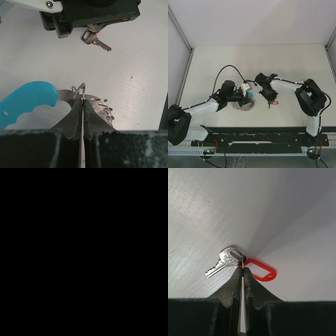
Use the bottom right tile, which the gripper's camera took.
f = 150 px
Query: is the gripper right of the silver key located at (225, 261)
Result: Yes.
